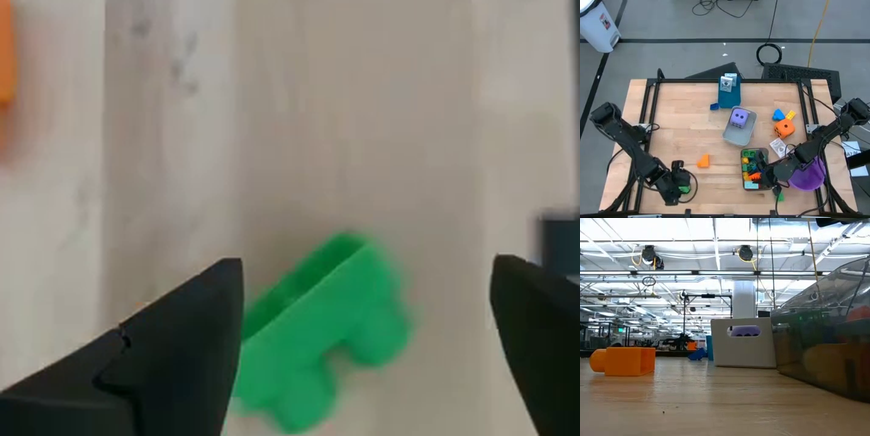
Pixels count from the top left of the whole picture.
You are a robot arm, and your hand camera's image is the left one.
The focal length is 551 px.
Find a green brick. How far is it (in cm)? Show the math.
Position in the image: (317, 329)
Opposite edges: (233, 409), (394, 268)
Apparent span = sqrt((394 - 233)^2 + (409 - 268)^2) = 214 px
Real span: about 6.4 cm
Depth = focal length * real span / apparent span = 551 * 6.4 / 214 = 16.5 cm
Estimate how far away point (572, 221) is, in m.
0.211
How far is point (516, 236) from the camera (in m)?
0.213
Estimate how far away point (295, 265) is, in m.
0.199
